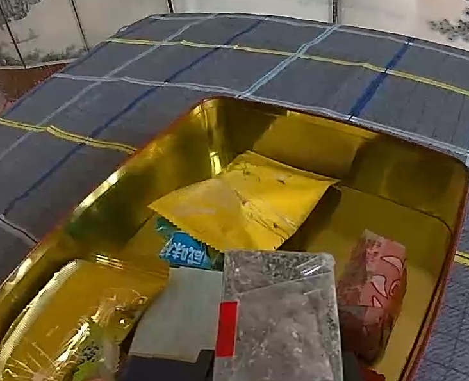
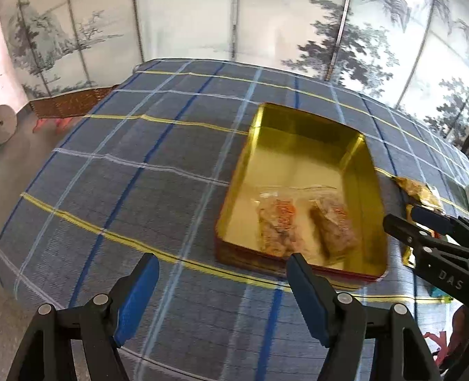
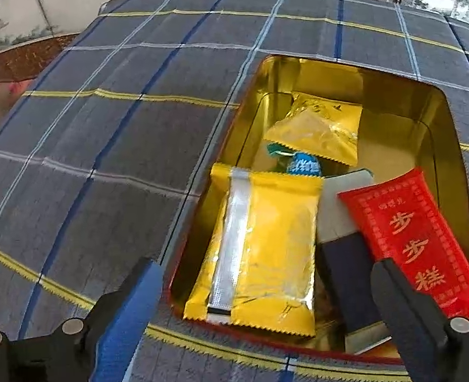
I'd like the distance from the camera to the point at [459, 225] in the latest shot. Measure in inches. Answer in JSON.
{"result_in": 6.8}

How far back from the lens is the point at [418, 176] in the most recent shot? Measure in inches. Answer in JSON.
{"result_in": 7.0}

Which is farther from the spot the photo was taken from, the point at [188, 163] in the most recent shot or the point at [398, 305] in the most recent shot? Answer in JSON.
{"result": "point at [188, 163] in the most recent shot"}

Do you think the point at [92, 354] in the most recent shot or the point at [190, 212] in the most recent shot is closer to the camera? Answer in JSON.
{"result": "point at [92, 354] in the most recent shot"}

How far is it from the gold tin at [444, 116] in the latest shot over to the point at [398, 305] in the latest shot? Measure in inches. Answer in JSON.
{"result_in": 8.6}

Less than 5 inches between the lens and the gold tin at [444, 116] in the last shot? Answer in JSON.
{"result": false}

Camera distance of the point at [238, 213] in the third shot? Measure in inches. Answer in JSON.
{"result_in": 6.7}

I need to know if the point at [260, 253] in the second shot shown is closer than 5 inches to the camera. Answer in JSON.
{"result": false}

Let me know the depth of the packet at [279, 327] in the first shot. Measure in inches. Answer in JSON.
{"result_in": 4.1}

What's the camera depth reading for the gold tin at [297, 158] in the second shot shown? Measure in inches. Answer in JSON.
{"result_in": 12.2}

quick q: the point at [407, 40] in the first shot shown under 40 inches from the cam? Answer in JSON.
{"result": true}

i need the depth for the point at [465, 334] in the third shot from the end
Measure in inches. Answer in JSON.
{"result_in": 6.3}

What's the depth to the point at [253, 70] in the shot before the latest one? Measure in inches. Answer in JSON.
{"result_in": 20.4}

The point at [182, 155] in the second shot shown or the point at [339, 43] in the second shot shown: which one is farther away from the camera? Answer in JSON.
{"result": "point at [339, 43] in the second shot shown"}

